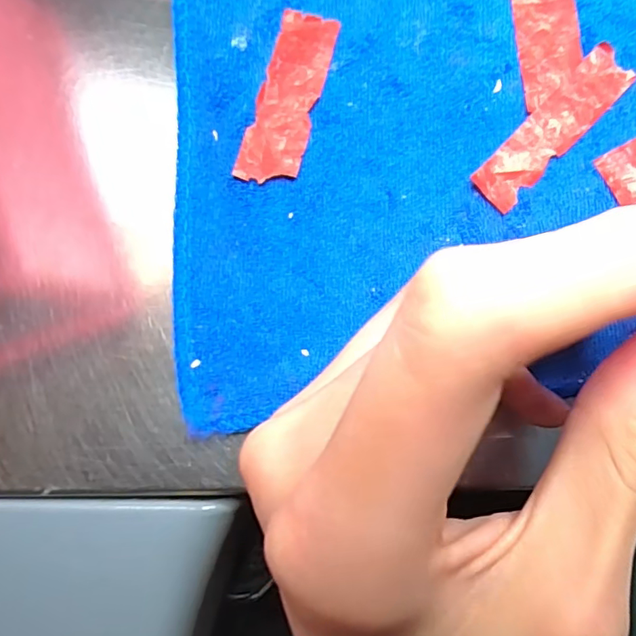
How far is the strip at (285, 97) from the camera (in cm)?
16.0
